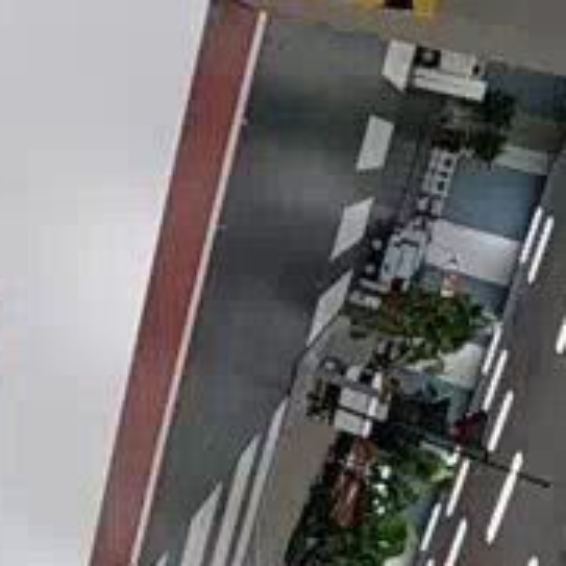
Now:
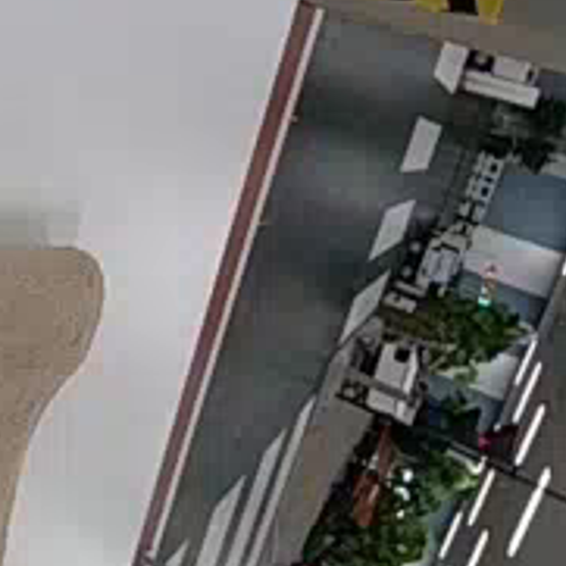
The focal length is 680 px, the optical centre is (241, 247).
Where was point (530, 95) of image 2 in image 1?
[477, 88]
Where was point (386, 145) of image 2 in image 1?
[338, 145]
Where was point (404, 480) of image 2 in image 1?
[382, 476]
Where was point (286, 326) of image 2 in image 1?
[252, 330]
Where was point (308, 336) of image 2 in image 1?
[275, 338]
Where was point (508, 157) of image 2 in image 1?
[461, 151]
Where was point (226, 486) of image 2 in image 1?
[203, 495]
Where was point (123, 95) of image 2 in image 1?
[27, 83]
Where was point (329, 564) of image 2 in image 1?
out of view
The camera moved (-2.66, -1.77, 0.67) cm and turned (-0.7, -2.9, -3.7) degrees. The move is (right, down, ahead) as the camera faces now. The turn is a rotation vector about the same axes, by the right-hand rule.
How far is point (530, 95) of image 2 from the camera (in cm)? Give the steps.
In image 1: (477, 88)
Lens distortion: small
Without the rotation = (477, 88) rotated by (0.7, 2.9, 3.7) degrees = (527, 93)
Disparity in x = 527 - 530 = -3 px, too small to triangulate
Depth ≈ 827.4 cm
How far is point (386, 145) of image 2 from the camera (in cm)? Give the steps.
In image 1: (338, 145)
Lens distortion: small
Without the rotation = (338, 145) rotated by (0.7, 2.9, 3.7) degrees = (380, 143)
Disparity in x = 380 - 386 = -6 px, too small to triangulate
Depth ≈ 548.5 cm
